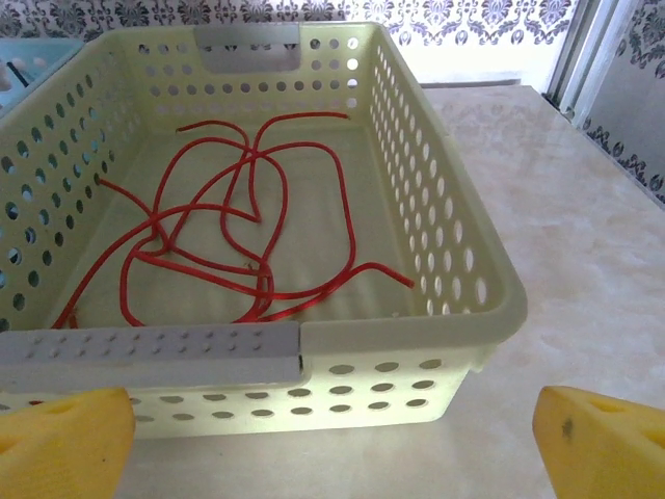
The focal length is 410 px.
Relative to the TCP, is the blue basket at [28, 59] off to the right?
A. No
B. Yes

A.

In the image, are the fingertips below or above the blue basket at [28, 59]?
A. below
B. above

A.

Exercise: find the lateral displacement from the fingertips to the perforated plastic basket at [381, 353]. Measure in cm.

1.3 cm to the right

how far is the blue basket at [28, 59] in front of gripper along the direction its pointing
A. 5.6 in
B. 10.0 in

B.

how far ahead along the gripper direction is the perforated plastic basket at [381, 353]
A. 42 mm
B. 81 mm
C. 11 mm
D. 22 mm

D.

